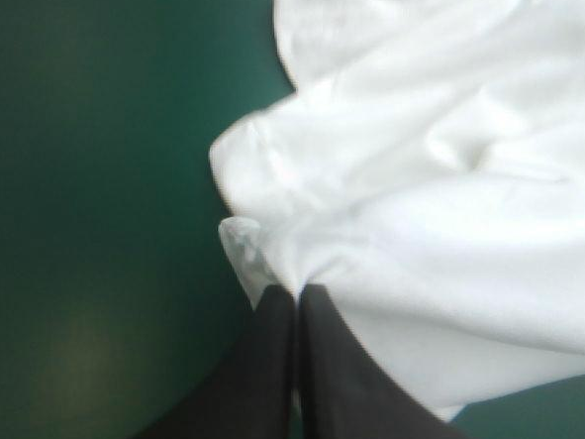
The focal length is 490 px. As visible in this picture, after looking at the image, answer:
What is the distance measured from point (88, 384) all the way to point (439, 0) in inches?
10.02

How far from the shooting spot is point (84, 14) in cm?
26.1

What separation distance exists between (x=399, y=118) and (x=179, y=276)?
5.17 inches

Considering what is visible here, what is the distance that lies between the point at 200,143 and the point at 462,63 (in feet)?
0.444

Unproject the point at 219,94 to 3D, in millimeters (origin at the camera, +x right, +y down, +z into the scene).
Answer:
(-38, -65, 250)

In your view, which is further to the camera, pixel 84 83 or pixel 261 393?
pixel 84 83

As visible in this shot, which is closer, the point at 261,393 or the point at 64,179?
the point at 261,393

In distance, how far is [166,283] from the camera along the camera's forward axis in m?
0.245

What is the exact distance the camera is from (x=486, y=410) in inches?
9.26

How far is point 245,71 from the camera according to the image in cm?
25.0

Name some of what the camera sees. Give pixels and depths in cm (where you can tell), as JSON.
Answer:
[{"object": "T-shirt", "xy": [447, 195]}, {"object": "teal-green cover", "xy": [91, 175], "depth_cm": 25.1}]

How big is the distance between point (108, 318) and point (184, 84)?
12.4 cm

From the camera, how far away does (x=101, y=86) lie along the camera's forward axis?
25.6 centimetres

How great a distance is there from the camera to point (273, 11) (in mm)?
249

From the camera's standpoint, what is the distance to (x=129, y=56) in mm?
257

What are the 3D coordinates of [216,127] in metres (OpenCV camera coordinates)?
(-0.039, -0.047, 0.249)

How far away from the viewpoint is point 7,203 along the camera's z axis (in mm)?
250
